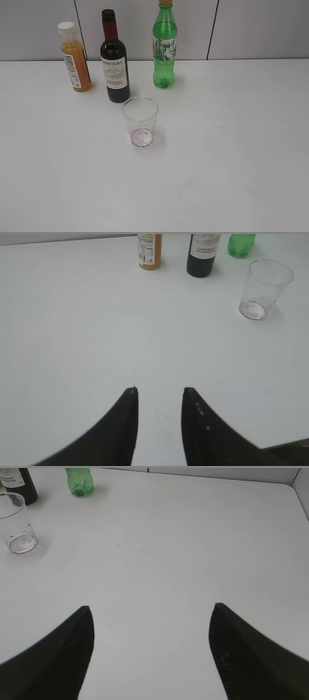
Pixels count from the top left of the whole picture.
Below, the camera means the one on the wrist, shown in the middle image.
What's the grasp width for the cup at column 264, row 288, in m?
0.062
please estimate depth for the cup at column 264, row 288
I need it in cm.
38.7
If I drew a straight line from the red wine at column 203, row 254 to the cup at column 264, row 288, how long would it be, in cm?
14.8
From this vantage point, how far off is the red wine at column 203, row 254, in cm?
47.4
